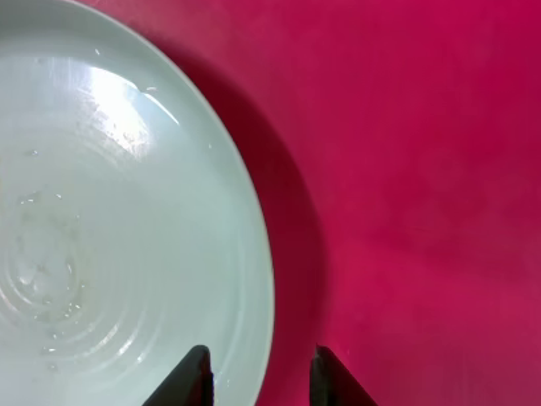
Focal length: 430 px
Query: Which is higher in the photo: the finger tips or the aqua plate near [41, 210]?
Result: In the photo, the aqua plate near [41, 210] appears higher than the finger tips.
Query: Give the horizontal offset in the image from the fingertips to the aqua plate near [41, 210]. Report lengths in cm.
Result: For the aqua plate near [41, 210]: 8 cm left.
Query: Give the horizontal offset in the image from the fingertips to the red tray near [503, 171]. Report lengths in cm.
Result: For the red tray near [503, 171]: 7 cm right.
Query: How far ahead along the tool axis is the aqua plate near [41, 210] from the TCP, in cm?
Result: Approx. 7 cm.
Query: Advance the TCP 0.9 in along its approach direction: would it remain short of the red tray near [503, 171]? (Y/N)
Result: Y
